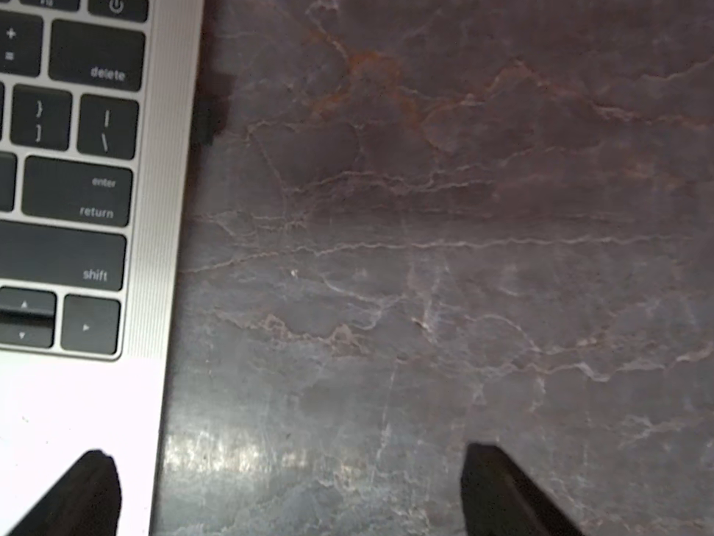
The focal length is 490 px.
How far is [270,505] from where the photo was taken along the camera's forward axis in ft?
0.584

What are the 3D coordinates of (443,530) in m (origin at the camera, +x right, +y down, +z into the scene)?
(0.028, 0.084, 0.193)

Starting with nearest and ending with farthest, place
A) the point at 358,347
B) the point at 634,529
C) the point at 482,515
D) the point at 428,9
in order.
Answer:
the point at 482,515 → the point at 428,9 → the point at 358,347 → the point at 634,529

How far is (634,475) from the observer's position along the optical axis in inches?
8.02

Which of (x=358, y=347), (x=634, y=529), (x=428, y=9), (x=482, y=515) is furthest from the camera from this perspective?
(x=634, y=529)

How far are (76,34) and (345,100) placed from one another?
0.268 feet

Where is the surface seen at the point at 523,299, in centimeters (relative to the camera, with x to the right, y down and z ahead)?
(5.5, 0.8, 18.0)

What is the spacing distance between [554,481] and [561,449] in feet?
0.037

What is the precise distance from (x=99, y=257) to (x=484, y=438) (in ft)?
0.462

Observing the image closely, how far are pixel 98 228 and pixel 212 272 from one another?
37mm

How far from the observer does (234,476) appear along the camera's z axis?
0.567 ft

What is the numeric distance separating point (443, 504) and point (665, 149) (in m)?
0.136

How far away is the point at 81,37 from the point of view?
0.124m

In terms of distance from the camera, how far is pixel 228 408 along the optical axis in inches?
6.58

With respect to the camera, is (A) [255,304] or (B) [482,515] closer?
(B) [482,515]

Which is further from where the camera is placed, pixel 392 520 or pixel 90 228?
pixel 392 520

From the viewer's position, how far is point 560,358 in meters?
0.188

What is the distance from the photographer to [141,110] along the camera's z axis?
5.22 inches

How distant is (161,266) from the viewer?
143 mm

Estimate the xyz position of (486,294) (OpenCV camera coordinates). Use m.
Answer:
(0.042, 0.007, 0.177)

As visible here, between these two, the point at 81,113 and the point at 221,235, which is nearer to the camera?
the point at 81,113

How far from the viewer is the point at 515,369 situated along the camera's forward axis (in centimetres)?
18.5

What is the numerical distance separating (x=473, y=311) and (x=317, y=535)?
90 mm
